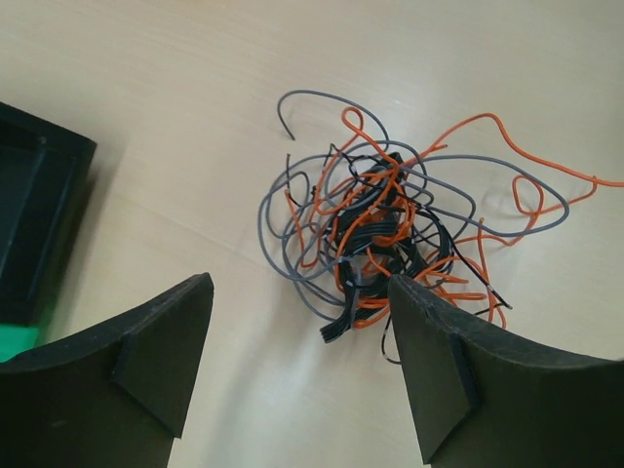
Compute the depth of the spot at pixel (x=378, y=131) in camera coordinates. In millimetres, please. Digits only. 252
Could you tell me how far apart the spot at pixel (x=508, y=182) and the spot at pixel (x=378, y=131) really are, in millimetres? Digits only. 88
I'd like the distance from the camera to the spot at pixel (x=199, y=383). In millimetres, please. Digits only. 242
